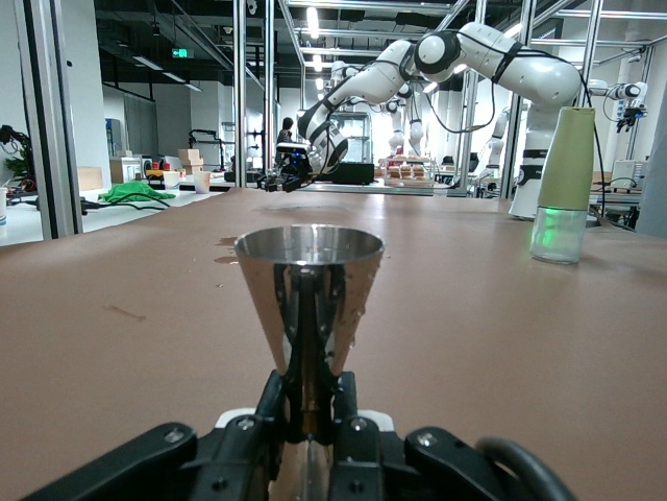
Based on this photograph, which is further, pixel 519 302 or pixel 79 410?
pixel 519 302

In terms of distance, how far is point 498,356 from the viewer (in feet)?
1.029

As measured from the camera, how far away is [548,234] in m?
0.634

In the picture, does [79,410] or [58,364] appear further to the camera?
[58,364]

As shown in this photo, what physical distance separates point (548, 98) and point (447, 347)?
977 millimetres

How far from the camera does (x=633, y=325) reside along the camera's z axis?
1.268 feet

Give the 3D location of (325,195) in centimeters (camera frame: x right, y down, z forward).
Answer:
(-4.3, -23.3, 159.6)

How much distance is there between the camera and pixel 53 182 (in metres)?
0.573

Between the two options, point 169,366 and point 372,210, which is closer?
point 169,366

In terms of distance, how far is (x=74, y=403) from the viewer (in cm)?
23.6

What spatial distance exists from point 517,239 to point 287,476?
2.581 feet

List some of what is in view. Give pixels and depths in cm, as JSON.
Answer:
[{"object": "bottle", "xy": [565, 185], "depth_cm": 60.2}, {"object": "conical metal cup", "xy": [309, 299], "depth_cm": 10.8}]

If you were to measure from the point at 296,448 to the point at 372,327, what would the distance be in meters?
0.234

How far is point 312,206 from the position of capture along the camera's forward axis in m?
1.266

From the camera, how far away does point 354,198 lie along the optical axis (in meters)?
1.539

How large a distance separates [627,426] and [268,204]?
1.118m

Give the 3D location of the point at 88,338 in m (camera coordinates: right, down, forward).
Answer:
(-0.197, 0.066, 0.318)

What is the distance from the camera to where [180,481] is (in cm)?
10.6
